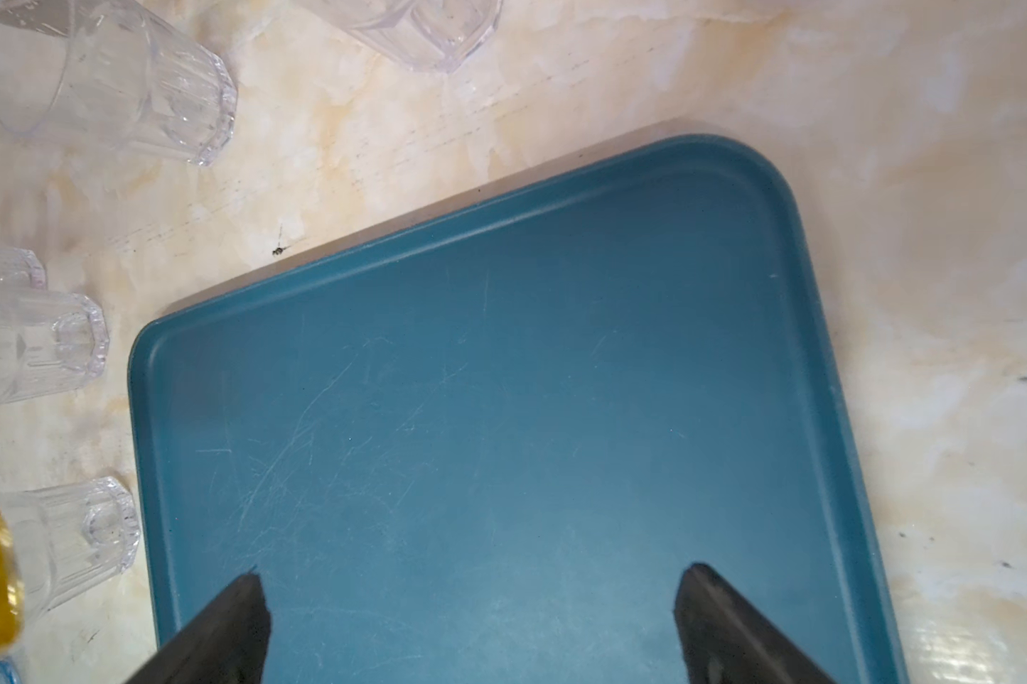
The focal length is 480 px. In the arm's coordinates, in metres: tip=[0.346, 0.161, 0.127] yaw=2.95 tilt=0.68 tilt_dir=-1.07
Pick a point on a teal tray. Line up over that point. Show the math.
Teal tray: at (510, 397)
Spot straight below the gripper: (604, 474)
Error right in the image ~ -0.041 m
Error up in the image ~ 0.028 m
Image right, in the arm's axes = (cos(yaw), sin(yaw)) = (cos(2.95), sin(2.95)) = (-0.982, 0.190)
Image up, in the arm's axes = (-sin(yaw), cos(yaw)) = (-0.190, -0.982)
Move = error right * image right + error up * image up = -0.041 * (-0.982, 0.190) + 0.028 * (-0.190, -0.982) = (0.035, -0.035) m
Goal = tip + move = (0.346, 0.161) + (0.035, -0.035) = (0.381, 0.126) m
Distance to move = sqrt(0.035**2 + (-0.035)**2) = 0.049 m
Lined up to begin with (within 0.02 m)? 0.049 >= 0.02, so no
